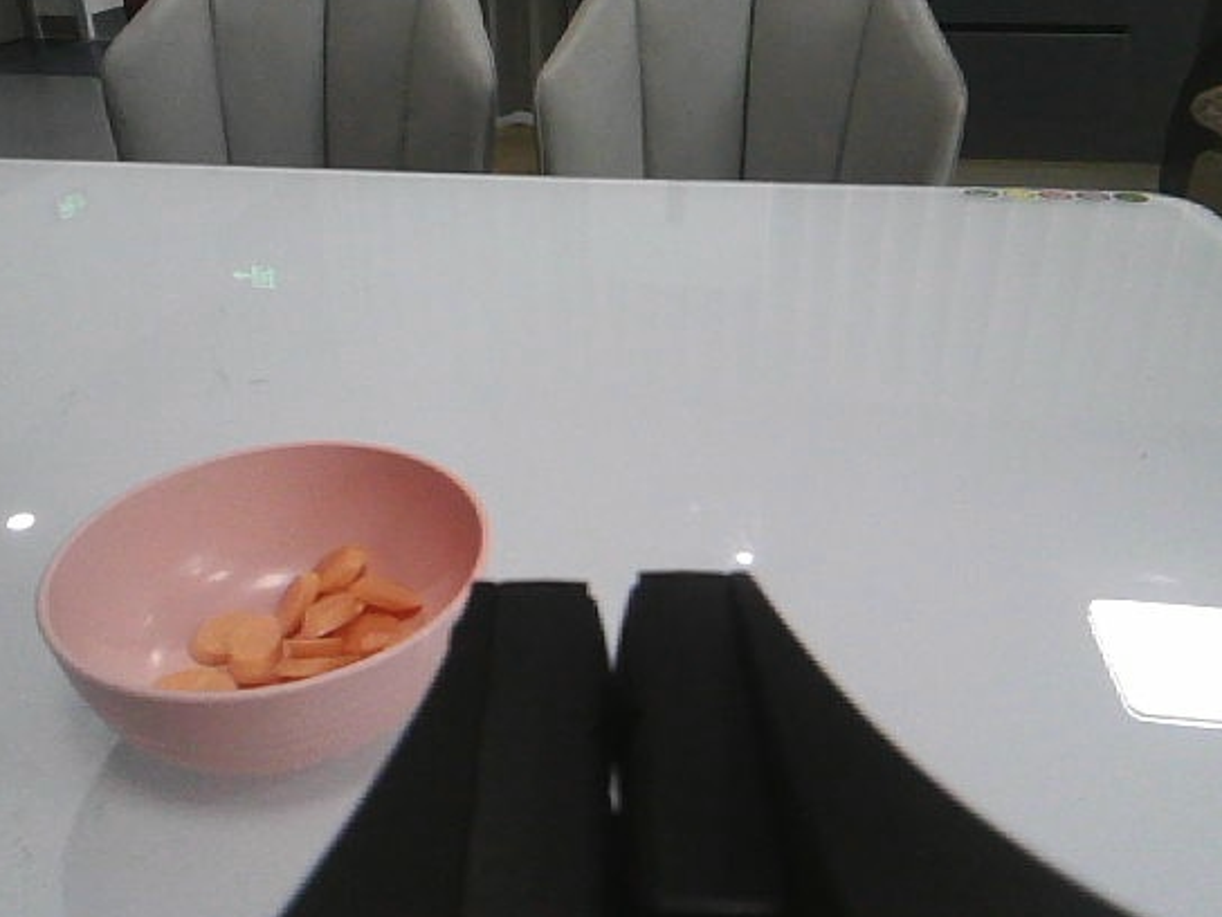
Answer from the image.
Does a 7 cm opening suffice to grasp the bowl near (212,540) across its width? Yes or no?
no
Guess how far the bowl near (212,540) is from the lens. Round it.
about 15 in
